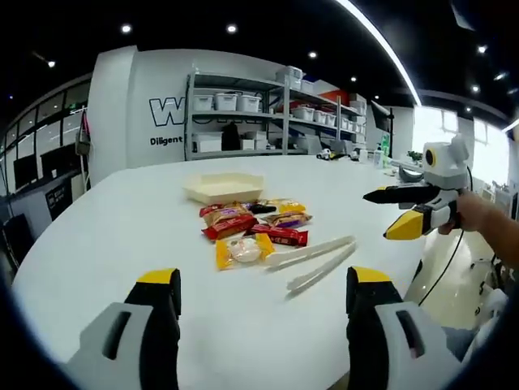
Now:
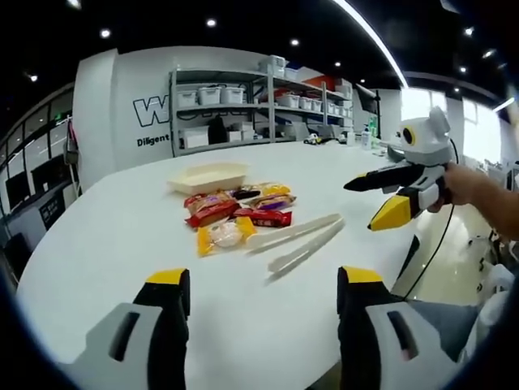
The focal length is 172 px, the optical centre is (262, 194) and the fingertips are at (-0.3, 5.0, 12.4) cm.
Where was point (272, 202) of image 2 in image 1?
[288, 220]
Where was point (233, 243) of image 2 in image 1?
[252, 259]
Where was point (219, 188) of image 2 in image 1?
[235, 200]
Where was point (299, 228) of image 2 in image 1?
[315, 249]
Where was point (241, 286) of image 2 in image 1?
[259, 302]
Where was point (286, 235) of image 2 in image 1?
[303, 254]
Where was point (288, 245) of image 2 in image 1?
[304, 264]
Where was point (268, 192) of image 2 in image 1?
[284, 209]
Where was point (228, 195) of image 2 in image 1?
[244, 208]
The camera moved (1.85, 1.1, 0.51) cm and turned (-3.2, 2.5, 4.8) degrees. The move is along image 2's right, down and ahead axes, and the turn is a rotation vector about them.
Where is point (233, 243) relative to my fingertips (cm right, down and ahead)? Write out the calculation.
Match in image 1: (252, 259)
Lens distortion: small
Corrected for the turn = (252, 259) rotated by (3.2, -2.5, -4.8) degrees = (250, 249)
Parallax in x = 250 - 233 = 17 px
Pixels from centre = 250 - 262 = -12 px
Depth = (focal length * move right - pixels from centre * move ahead) / parallax = (172 * 1.85 - (-12) * 0.51) / 17 = (318.2 - (-6.12)) / 17 = 324.32 / 17 = 19.1 cm
Right of the camera: about -3.4 cm
Down from the camera: about 5.6 cm
Offset = (right, down, depth) - fingertips = (-3.4, 5.6, 19.1) - (-0.3, 5.0, 12.4) = (-3.1, 0.6, 6.7) cm
Is that point where the fingertips would close? no
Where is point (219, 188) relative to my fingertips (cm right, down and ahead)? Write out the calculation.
Match in image 1: (235, 200)
Lens distortion: small
Corrected for the turn = (235, 200) rotated by (3.2, -2.5, -4.8) degrees = (227, 193)
Parallax in x = 227 - 219 = 8 px, too small to triangulate
Estimated depth: about 34.7 cm
Right of the camera: about -9.0 cm
Down from the camera: about -1.3 cm
Offset = (right, down, depth) - fingertips = (-9.0, -1.3, 34.7) - (-0.3, 5.0, 12.4) = (-8.7, -6.3, 22.3) cm
Is that point where the fingertips would close? no
